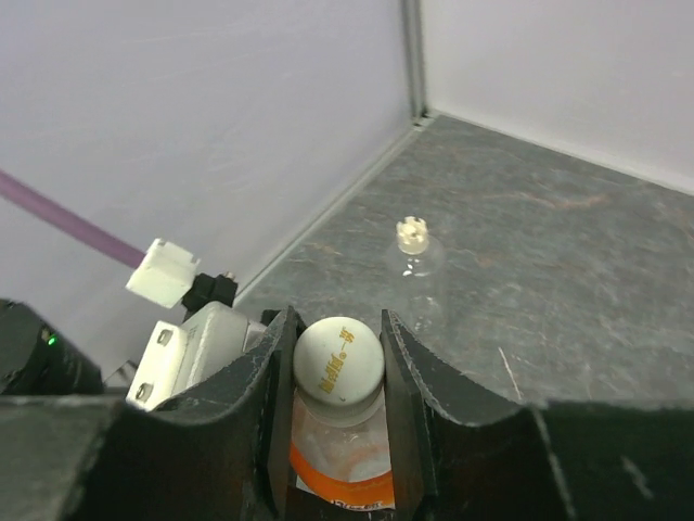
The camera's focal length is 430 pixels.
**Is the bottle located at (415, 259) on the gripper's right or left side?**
Pretty sure it's right.

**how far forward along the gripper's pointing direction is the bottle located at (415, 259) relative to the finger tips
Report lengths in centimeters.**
Approx. 22.4 centimeters.

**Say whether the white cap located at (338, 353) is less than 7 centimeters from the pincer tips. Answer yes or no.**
yes

